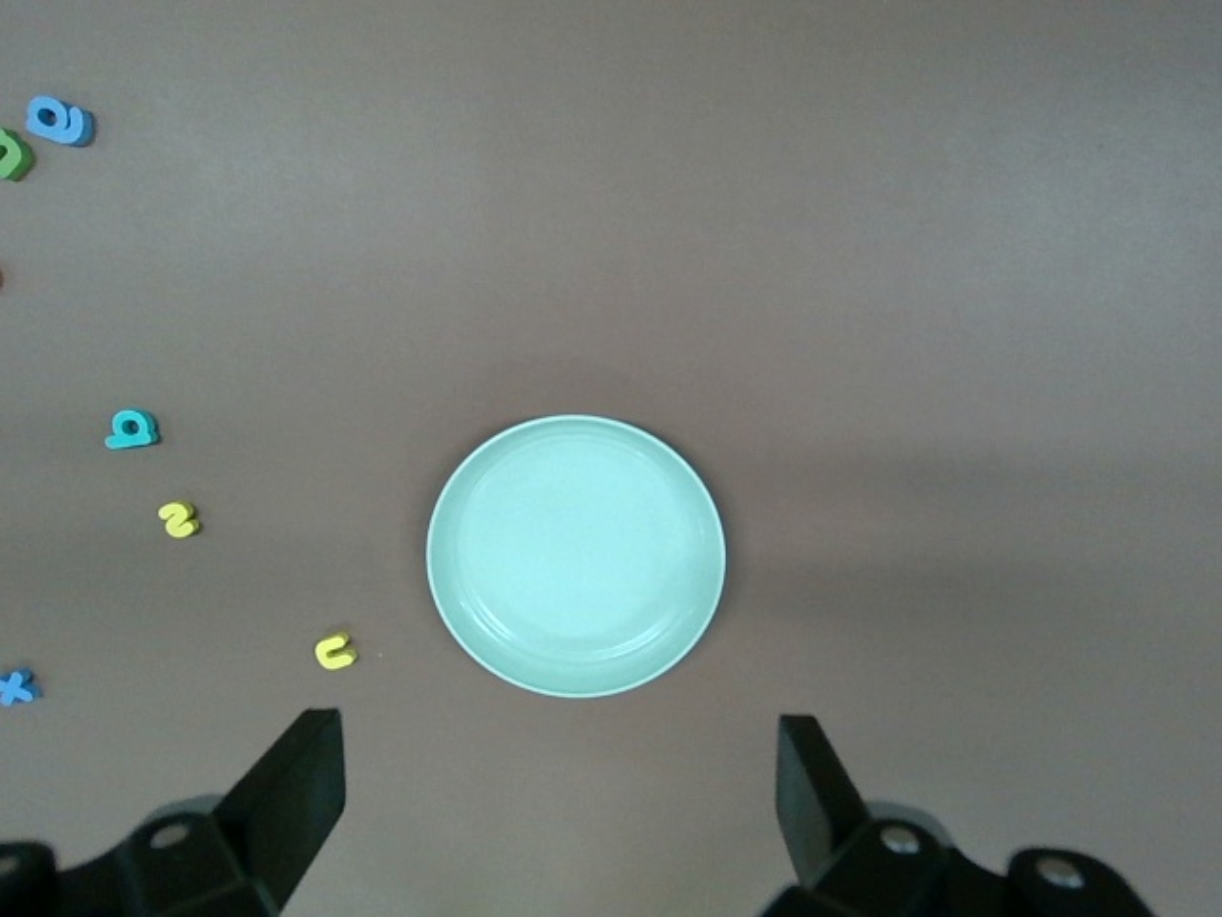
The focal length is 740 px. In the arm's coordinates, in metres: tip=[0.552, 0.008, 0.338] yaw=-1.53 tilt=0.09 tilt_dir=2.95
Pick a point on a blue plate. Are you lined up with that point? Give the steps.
Blue plate: pixel (575, 533)
Where the gripper would land: (604, 452)
Offset right in the image ≈ -0.020 m
Offset up in the image ≈ -0.057 m
Image right, in the arm's axes = (cos(yaw), sin(yaw)) = (cos(-1.53), sin(-1.53)) = (0.041, -0.999)
Image up, in the arm's axes = (-sin(yaw), cos(yaw)) = (0.999, 0.041)
Move = offset right × image right + offset up × image up = -0.020 × (0.041, -0.999) + (-0.057) × (0.999, 0.041) = (-0.058, 0.018) m
Target = tip + move = (0.552, 0.008) + (-0.058, 0.018) = (0.494, 0.026) m
Length of the move = √((-0.058)² + 0.018²) = 0.061 m
Lined up (within 0.02 m)? 0.061 ≥ 0.02, so no
